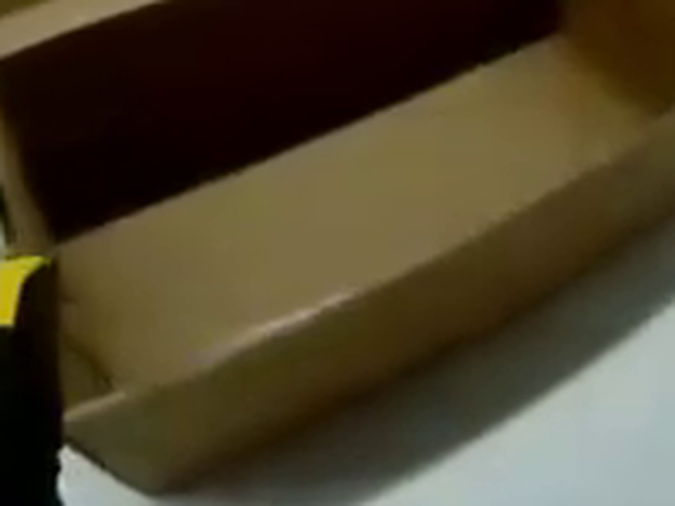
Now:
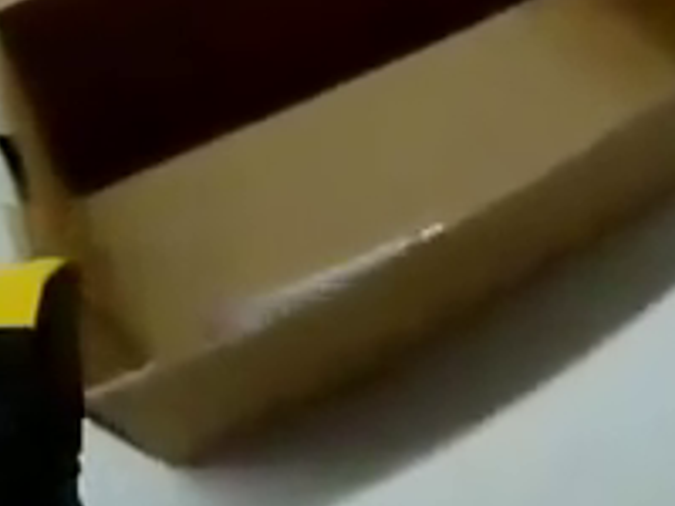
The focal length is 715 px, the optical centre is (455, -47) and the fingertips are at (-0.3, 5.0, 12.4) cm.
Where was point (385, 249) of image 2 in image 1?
[357, 292]
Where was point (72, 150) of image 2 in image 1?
[56, 196]
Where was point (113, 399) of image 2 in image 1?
[93, 424]
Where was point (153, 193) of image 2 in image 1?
[134, 238]
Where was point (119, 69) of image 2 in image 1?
[102, 120]
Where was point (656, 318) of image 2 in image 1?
[621, 357]
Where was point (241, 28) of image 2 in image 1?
[218, 84]
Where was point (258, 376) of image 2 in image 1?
[234, 402]
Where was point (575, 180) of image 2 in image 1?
[530, 229]
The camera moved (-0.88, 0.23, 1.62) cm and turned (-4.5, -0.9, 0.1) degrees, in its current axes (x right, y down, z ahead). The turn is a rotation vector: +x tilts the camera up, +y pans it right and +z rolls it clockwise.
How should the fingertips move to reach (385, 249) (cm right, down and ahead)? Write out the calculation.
Match in image 1: (357, 292)
Lens distortion: too large to triangulate
Estimated depth ≈ 25.4 cm
Right of the camera ≈ -2.6 cm
Down from the camera ≈ 11.2 cm
From the fingertips = (right, down, depth) - fingertips = (-2.6, 11.2, 25.4) - (-0.3, 5.0, 12.4) = (-2.3, 6.2, 13.0) cm
If I closed now, would that point be between the fingertips? no
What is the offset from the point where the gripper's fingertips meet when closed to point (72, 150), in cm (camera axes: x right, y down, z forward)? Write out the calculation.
Match in image 1: (56, 196)
Lens distortion: too large to triangulate
Estimated depth ≈ 26.5 cm
Right of the camera ≈ -16.3 cm
Down from the camera ≈ 8.4 cm
From the fingertips = (right, down, depth) - fingertips = (-16.3, 8.4, 26.5) - (-0.3, 5.0, 12.4) = (-16.0, 3.4, 14.1) cm
If I closed now, would that point be between the fingertips? no
